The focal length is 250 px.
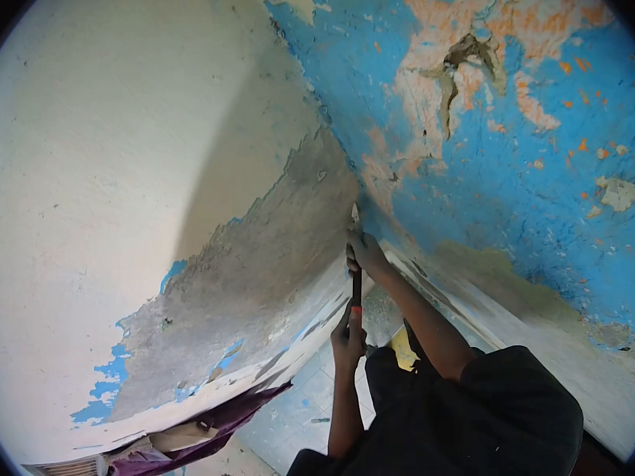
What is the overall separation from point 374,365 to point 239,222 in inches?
36.04

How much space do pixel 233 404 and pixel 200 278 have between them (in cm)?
85.4

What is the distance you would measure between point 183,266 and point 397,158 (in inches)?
9.72

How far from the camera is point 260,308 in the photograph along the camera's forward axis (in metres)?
0.454

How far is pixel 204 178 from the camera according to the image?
0.186 m

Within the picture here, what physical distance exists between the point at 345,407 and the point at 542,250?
0.459 m

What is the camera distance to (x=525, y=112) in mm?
68

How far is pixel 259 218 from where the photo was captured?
0.931 feet

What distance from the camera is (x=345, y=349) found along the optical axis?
1.469ft

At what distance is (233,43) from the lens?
0.121 metres

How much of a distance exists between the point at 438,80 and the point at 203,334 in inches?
16.58

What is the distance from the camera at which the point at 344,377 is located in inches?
16.98

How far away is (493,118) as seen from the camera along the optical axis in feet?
0.291

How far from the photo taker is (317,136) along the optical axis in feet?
0.870

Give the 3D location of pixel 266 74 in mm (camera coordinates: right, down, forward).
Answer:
(-41, -132, 161)

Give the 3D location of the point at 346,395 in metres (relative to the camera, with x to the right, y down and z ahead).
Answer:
(0.060, 0.322, 0.424)

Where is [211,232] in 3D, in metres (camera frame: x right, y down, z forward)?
(-0.109, -0.007, 0.234)
